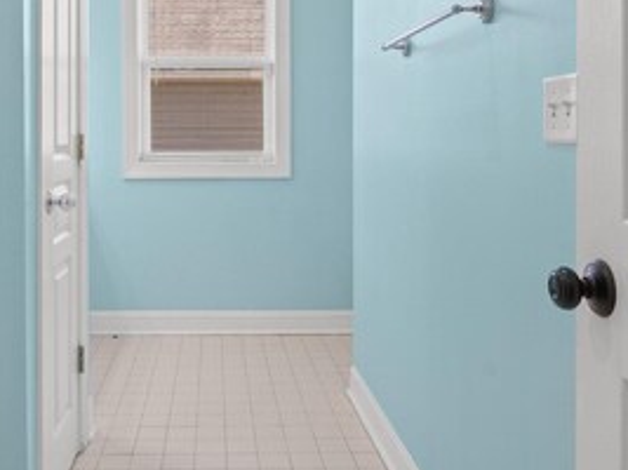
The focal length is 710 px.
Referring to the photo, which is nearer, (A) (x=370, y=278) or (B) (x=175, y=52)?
(A) (x=370, y=278)

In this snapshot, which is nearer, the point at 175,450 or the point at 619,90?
the point at 619,90

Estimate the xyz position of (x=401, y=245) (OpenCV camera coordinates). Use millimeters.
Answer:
(254, 23, 2247)

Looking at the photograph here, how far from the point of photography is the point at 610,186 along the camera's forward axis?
865 millimetres

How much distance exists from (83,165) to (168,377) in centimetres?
126

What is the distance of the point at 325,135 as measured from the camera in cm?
385

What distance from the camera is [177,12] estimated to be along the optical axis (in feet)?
12.0

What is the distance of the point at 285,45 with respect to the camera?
3730 millimetres

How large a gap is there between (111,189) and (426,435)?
2.30 metres

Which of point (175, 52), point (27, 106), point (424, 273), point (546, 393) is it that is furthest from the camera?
point (175, 52)

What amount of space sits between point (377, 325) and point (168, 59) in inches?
75.8

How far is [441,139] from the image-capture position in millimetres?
1834

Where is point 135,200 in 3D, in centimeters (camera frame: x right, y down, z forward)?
(-97, -19, 374)

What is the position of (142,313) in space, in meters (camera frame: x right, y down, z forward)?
(-0.93, 0.42, 3.81)

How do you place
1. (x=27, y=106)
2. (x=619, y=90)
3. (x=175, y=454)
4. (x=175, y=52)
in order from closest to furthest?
(x=619, y=90) < (x=27, y=106) < (x=175, y=454) < (x=175, y=52)

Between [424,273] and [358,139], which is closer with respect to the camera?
[424,273]

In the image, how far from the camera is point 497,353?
1543mm

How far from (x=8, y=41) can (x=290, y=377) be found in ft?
6.94

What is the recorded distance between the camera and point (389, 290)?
7.90 feet

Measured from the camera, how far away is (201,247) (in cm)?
383

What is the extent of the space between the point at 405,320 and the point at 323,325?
1777 millimetres

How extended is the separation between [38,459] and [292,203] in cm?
228

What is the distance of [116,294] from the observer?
3780 mm
